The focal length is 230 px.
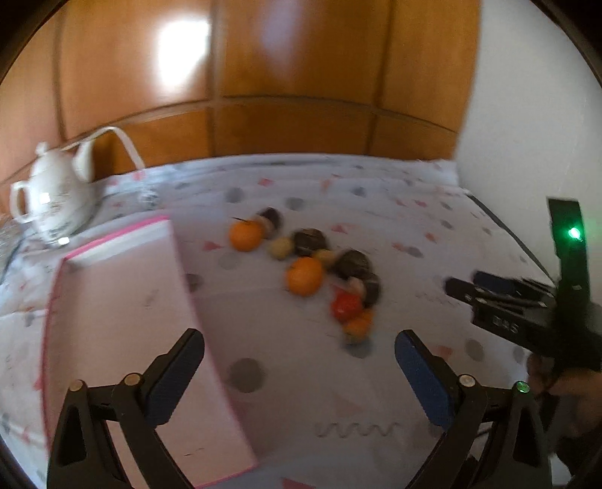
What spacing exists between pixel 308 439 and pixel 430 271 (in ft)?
0.862

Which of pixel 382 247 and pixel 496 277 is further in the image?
pixel 382 247

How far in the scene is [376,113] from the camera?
0.475 m

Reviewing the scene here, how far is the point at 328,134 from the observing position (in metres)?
0.491

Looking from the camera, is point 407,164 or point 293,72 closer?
point 293,72

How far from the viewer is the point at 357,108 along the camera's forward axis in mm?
458

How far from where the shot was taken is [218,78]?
13.07 inches

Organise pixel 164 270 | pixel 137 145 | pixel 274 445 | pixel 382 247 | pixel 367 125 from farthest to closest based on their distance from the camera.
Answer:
1. pixel 367 125
2. pixel 137 145
3. pixel 382 247
4. pixel 164 270
5. pixel 274 445

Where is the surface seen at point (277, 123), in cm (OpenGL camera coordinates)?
(-4.6, 30.3, -44.1)

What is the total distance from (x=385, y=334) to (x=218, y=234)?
23.8 centimetres

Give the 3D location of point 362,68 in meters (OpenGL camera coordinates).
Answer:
(0.149, 0.449, -0.384)

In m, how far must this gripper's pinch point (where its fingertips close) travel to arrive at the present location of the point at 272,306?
0.096

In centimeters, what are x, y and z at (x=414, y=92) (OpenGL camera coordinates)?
(31.2, 45.7, -44.4)

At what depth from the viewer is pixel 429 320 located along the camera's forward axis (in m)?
0.224

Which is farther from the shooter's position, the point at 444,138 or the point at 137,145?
the point at 444,138

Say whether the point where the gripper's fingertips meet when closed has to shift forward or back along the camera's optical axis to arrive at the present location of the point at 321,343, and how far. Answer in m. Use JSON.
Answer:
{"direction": "forward", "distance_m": 0.068}

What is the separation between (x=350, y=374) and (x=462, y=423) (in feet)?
0.473

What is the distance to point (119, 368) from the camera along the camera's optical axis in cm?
14.5

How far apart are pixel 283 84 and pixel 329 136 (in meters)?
0.171

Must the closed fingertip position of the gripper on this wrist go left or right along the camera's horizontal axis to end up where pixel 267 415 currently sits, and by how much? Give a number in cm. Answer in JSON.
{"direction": "left", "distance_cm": 2.3}

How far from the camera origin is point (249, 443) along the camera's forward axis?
127 millimetres

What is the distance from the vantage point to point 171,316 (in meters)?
0.194

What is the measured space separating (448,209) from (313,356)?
0.467 m

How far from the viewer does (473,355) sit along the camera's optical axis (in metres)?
0.188

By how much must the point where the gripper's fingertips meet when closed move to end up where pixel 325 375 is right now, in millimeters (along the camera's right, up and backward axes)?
(22, -61, -44)

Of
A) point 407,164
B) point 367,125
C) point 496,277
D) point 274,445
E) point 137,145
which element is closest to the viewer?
point 274,445

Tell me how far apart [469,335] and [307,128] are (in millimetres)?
504
